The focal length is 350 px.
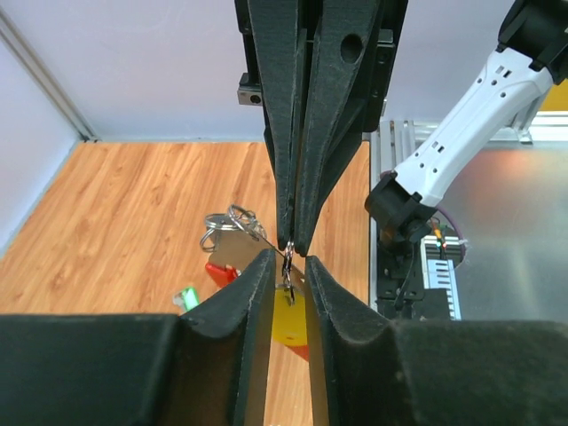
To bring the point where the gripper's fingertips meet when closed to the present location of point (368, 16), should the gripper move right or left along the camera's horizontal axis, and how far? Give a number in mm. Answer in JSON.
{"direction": "right", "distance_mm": 28}

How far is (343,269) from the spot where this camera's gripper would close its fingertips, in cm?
44.1

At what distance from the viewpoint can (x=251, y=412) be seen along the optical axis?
0.076m

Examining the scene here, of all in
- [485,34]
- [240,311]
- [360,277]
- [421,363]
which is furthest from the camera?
[485,34]

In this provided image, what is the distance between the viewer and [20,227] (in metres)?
0.717

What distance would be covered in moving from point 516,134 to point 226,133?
63.8 centimetres

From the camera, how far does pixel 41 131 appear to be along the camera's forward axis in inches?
30.79

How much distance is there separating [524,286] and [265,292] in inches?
22.04

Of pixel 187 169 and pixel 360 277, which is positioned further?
pixel 187 169

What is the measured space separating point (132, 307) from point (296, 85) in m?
0.559

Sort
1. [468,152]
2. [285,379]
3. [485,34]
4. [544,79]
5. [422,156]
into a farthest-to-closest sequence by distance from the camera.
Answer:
[485,34] > [285,379] > [422,156] > [468,152] > [544,79]

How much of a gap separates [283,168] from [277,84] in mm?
32

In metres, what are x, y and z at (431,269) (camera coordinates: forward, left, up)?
(0.555, -0.229, -0.086)

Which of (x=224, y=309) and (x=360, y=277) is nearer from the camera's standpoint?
(x=224, y=309)

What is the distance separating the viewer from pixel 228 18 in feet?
2.057

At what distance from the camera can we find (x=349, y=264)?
1.901 ft

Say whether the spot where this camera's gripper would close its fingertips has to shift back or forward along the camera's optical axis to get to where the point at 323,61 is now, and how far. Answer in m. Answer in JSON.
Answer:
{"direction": "back", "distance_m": 0.023}

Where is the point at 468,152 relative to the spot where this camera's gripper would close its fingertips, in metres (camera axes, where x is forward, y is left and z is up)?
(0.271, -0.219, 0.096)

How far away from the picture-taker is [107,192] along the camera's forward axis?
74.7cm

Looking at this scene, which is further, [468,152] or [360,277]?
[360,277]

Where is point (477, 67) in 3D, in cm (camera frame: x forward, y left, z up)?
(65.4, -36.0, 28.3)

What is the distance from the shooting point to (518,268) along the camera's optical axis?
53.8 cm

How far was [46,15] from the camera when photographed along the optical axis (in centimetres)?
66.3

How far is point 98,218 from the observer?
0.705 metres

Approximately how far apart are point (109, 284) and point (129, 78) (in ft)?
1.478

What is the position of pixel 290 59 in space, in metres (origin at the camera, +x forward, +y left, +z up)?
(0.128, 0.000, 0.058)

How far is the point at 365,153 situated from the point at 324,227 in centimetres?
20.4
